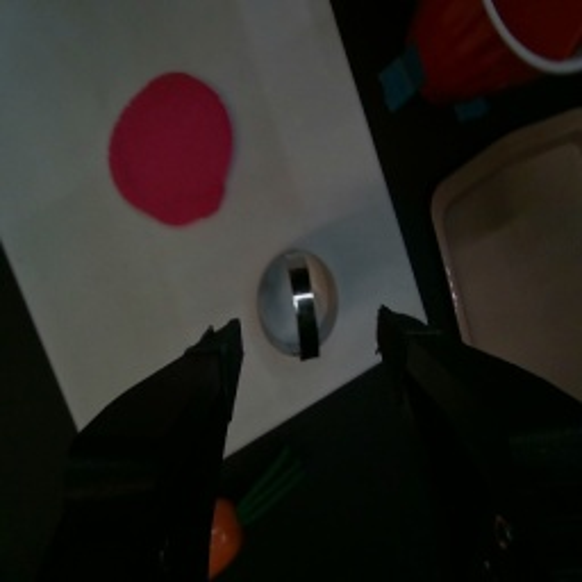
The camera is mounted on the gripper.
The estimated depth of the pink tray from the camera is 284 mm.
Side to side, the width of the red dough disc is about 86 mm.
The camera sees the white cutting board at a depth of 265 mm.
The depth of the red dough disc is 254 mm.
